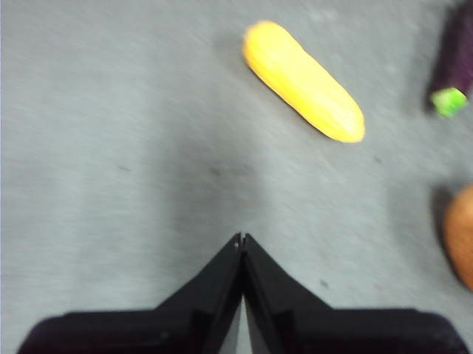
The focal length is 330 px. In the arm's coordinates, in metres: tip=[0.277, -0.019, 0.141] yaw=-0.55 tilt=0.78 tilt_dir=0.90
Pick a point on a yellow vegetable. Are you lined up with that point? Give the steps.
Yellow vegetable: pixel (273, 54)
Spot straight below the gripper: (222, 283)
Error right in the picture: about 0.038 m
Error up in the picture: about 0.184 m
Picture right, in the arm's axes = (cos(yaw), sin(yaw)) = (cos(-0.55), sin(-0.55)) = (0.853, -0.523)
Picture up, in the arm's axes = (-sin(yaw), cos(yaw)) = (0.523, 0.853)
Move = error right * picture right + error up * picture up = 0.038 * (0.853, -0.523) + 0.184 * (0.523, 0.853) = (0.129, 0.137) m
New position = tip + move = (0.277, -0.019) + (0.129, 0.137) = (0.406, 0.118) m
Length of the move = sqrt(0.129^2 + 0.137^2) = 0.188 m
Lined up (within 0.02 m)? 0.188 >= 0.02, so no
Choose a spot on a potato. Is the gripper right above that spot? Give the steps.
Potato: pixel (459, 215)
Spot straight below the gripper: (222, 283)
Error right in the picture: about 0.184 m
Error up in the picture: about 0.050 m
Picture right, in the arm's axes = (cos(yaw), sin(yaw)) = (cos(-0.55), sin(-0.55)) = (0.853, -0.523)
Picture up, in the arm's axes = (-sin(yaw), cos(yaw)) = (0.523, 0.853)
Move = error right * picture right + error up * picture up = 0.184 * (0.853, -0.523) + 0.050 * (0.523, 0.853) = (0.183, -0.054) m
New position = tip + move = (0.277, -0.019) + (0.183, -0.054) = (0.460, -0.073) m
Length of the move = sqrt(0.183^2 + (-0.054)^2) = 0.191 m
Lined up (within 0.02 m)? 0.191 >= 0.02, so no
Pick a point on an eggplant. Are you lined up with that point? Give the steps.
Eggplant: pixel (452, 79)
Spot straight below the gripper: (222, 283)
Error right in the picture: about 0.210 m
Error up in the picture: about 0.180 m
Picture right, in the arm's axes = (cos(yaw), sin(yaw)) = (cos(-0.55), sin(-0.55)) = (0.853, -0.523)
Picture up, in the arm's axes = (-sin(yaw), cos(yaw)) = (0.523, 0.853)
Move = error right * picture right + error up * picture up = 0.210 * (0.853, -0.523) + 0.180 * (0.523, 0.853) = (0.273, 0.044) m
New position = tip + move = (0.277, -0.019) + (0.273, 0.044) = (0.550, 0.025) m
Length of the move = sqrt(0.273^2 + 0.044^2) = 0.277 m
Lined up (within 0.02 m)? 0.277 >= 0.02, so no
